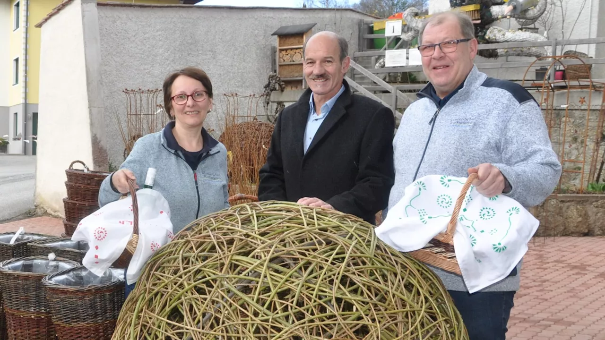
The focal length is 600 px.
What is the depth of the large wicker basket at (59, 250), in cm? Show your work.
Edge pixels: (28, 243), (86, 253)
True span ≈ 36.8 cm
Span in the image = √((86 − 28)² + (253 − 243)²) = 59 px
Depth = focal length × true span / span in the image = 600 × 36.8 / 59 = 374.2 cm
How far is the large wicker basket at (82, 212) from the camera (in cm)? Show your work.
Edge pixels: (63, 201), (98, 207)
True span ≈ 35.8 cm
Span in the image = √((98 − 63)² + (207 − 201)²) = 36 px
Depth = focal length × true span / span in the image = 600 × 35.8 / 36 = 596.7 cm
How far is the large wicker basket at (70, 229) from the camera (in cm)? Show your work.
Edge pixels: (68, 221), (68, 236)
True span ≈ 15.0 cm
Span in the image = 236 − 221 = 15 px
Depth = focal length × true span / span in the image = 600 × 15.0 / 15 = 600.0 cm
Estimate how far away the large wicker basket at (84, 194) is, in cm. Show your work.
Edge pixels: (66, 190), (98, 195)
True span ≈ 32.0 cm
Span in the image = √((98 − 66)² + (195 − 190)²) = 32 px
Depth = focal length × true span / span in the image = 600 × 32.0 / 32 = 600.0 cm
